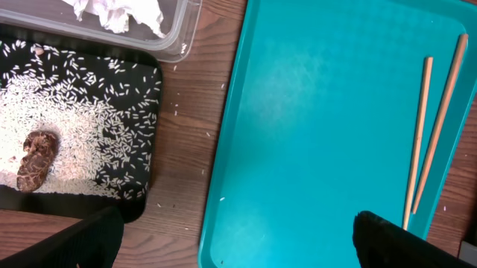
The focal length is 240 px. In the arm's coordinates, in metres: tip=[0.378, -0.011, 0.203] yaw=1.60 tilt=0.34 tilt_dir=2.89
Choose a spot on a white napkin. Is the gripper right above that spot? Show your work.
White napkin: pixel (108, 13)
Spot straight below the gripper: (222, 141)
Offset right in the image ≈ -0.116 m
Offset up in the image ≈ 0.135 m
Image right, in the arm's axes = (cos(yaw), sin(yaw)) = (cos(1.60), sin(1.60)) = (-0.029, 1.000)
Image up, in the arm's axes = (-sin(yaw), cos(yaw)) = (-1.000, -0.029)
Move = offset right × image right + offset up × image up = -0.116 × (-0.029, 1.000) + 0.135 × (-1.000, -0.029) = (-0.132, -0.120) m
Goal = tip + move = (0.378, -0.011) + (-0.132, -0.120) = (0.246, -0.131) m
Distance to move = √((-0.132)² + (-0.120)²) = 0.178 m
Lined up (within 0.02 m)? 0.178 ≥ 0.02, so no
